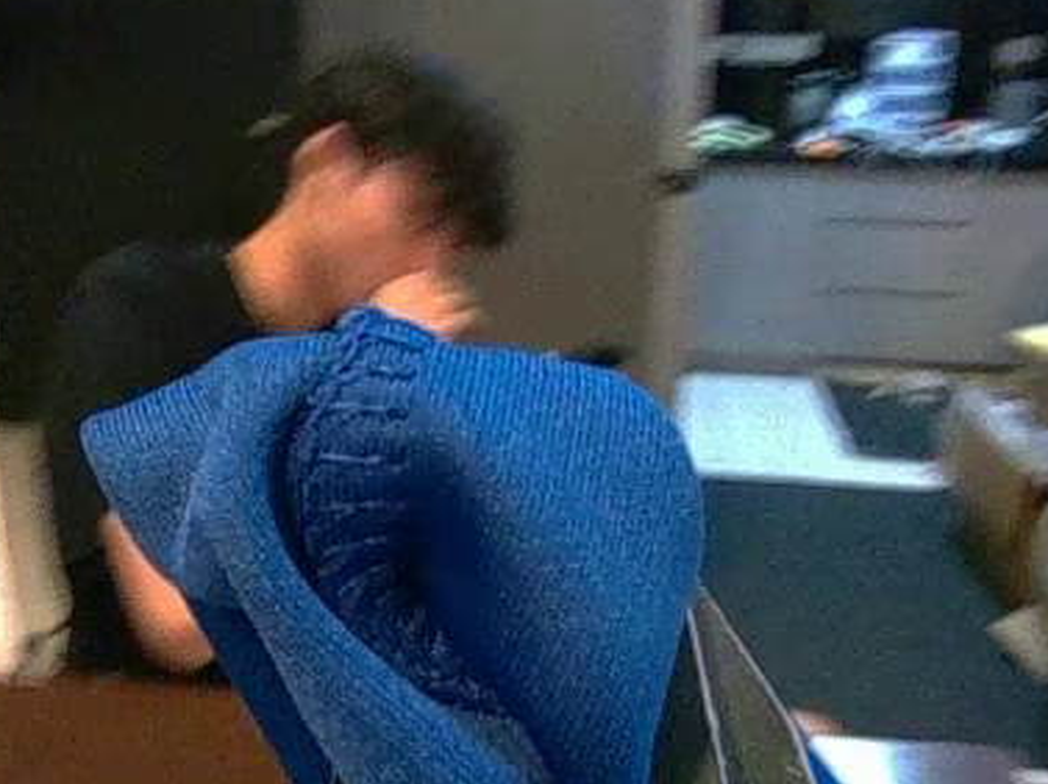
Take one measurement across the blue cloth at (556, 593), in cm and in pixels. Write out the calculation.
True size ≈ 3.7 cm
Opposite edges: (289, 769), (700, 499)
Size in pixels = √((700 - 289)² + (769 - 499)²) = 492 px
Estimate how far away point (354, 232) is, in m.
1.005
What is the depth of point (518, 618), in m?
0.071
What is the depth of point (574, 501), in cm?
7.2
